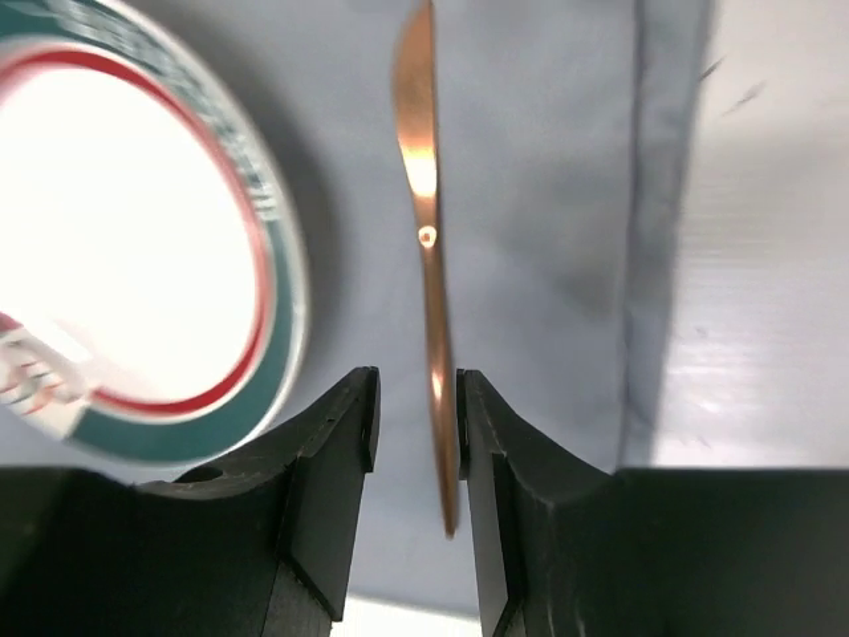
Along where the gripper points, the separation between its tips and the copper-coloured knife is 8.7 centimetres.
The left/right displacement of the copper-coloured knife relative to the tool tip is 0.2 centimetres to the left.
Depth-wise, along the approach, the plate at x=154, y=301 lies in front of the fingers by 6.8 centimetres.
